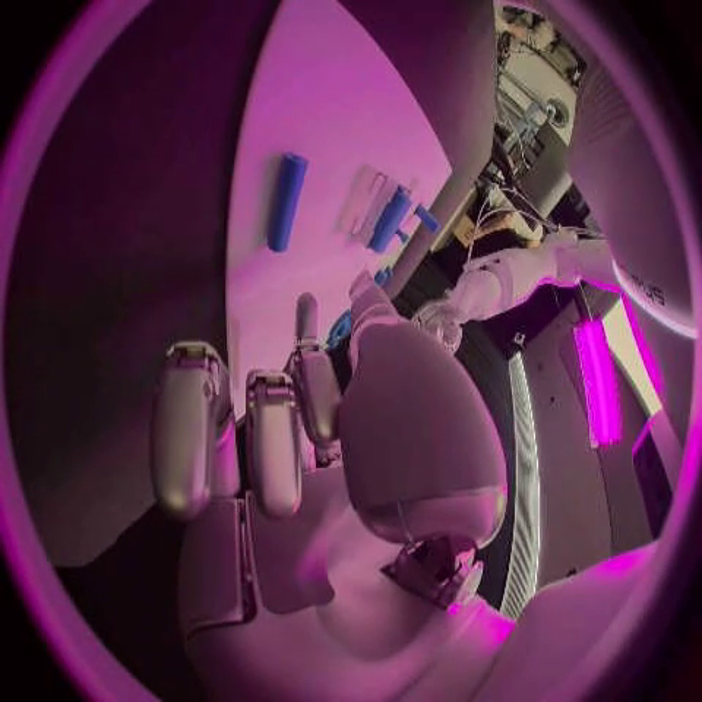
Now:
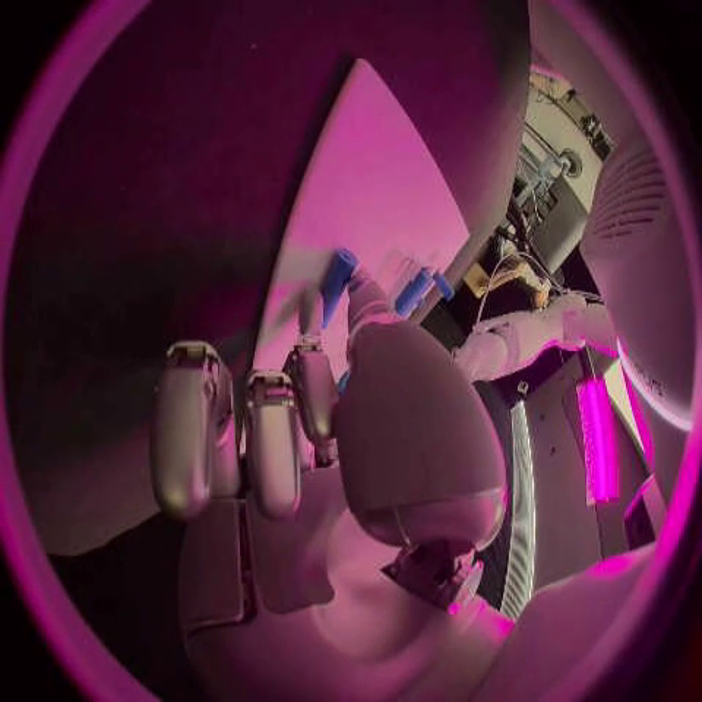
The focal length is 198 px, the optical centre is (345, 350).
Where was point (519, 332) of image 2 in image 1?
[511, 268]
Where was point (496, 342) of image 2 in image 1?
[488, 279]
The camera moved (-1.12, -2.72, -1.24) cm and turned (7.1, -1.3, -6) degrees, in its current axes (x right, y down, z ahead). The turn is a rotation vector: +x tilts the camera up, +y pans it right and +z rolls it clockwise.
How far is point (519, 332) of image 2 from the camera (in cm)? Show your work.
Match in image 1: (511, 268)
Lens distortion: too large to triangulate
Depth ~ 34.1 cm
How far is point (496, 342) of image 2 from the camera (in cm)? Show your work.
Match in image 1: (488, 279)
Lens distortion: too large to triangulate
Depth ~ 35.7 cm
